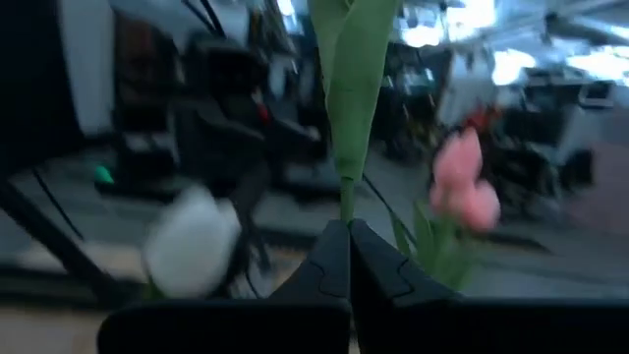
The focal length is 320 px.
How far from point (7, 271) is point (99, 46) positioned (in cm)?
353.4

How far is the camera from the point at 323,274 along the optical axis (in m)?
0.067

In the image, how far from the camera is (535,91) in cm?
402.8

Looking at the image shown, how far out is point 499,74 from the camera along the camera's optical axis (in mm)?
4251

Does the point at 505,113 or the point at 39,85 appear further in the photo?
the point at 505,113

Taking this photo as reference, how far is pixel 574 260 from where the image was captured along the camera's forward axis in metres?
3.219

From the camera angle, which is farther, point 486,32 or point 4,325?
point 486,32

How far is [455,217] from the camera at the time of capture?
27.6cm

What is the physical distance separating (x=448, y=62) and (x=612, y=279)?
10.422 feet

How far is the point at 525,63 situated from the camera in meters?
4.117

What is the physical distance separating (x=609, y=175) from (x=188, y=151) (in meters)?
5.159

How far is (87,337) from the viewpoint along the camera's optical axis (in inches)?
16.33

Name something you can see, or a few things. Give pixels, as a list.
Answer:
- green tulip stem (343,147)
- broad leaf (343,208)

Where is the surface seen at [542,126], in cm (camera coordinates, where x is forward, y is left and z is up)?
(400.0, -284.5, 65.6)

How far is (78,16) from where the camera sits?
2935 millimetres

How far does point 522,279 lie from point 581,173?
2.247 metres

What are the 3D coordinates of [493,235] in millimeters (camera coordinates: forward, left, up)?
(3502, -1951, -633)
